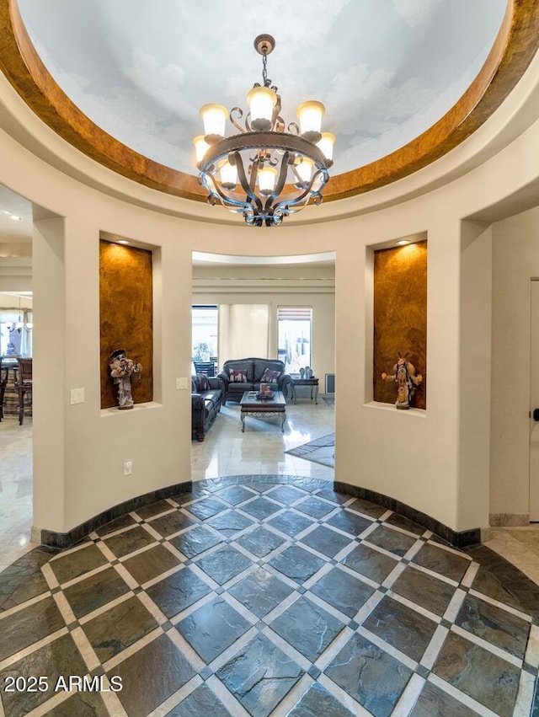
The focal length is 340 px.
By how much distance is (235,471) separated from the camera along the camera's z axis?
409cm

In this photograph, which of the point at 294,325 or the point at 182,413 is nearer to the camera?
the point at 182,413

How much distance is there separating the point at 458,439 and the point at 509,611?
3.49ft

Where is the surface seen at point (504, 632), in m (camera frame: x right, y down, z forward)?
(1.27, 1.48, 1.82)

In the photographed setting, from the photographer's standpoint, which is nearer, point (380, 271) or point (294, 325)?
point (380, 271)

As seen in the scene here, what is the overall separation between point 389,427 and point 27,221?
561 cm

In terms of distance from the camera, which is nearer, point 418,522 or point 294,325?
point 418,522

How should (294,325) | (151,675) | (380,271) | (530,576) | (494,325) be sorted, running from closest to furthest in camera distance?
(151,675) < (530,576) < (494,325) < (380,271) < (294,325)

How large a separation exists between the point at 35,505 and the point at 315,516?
7.51 ft

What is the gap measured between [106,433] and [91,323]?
0.93 meters

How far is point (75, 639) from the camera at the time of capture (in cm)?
176

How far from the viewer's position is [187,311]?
11.3 feet

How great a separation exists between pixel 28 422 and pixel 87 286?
17.0ft

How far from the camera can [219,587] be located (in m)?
2.15

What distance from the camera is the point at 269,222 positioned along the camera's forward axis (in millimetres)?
2217

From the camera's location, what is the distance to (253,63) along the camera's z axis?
6.82 ft

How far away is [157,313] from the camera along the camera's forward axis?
3.35m

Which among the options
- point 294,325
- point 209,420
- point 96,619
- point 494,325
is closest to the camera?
point 96,619

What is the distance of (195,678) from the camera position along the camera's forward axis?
1.56m

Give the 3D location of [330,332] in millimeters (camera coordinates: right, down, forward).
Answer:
(1701, -727, 9391)

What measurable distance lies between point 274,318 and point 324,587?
7.58 meters

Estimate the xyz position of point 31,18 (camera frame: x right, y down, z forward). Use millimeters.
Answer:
(-1238, -1766, 1754)

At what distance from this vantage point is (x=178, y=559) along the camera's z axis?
7.94 feet
